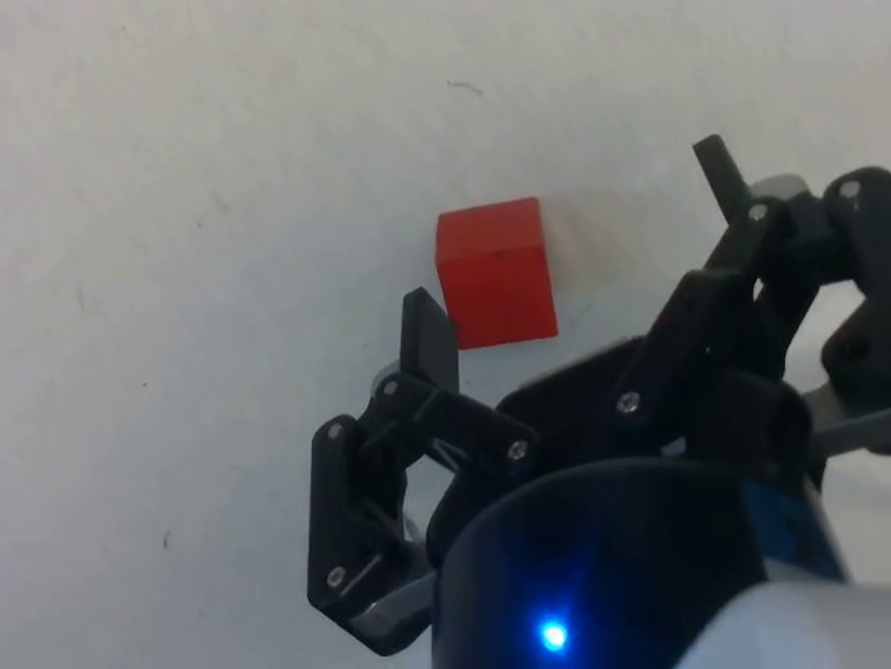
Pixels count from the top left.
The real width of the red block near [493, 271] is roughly 49 millimeters.
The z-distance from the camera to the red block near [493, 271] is 373 millimeters.
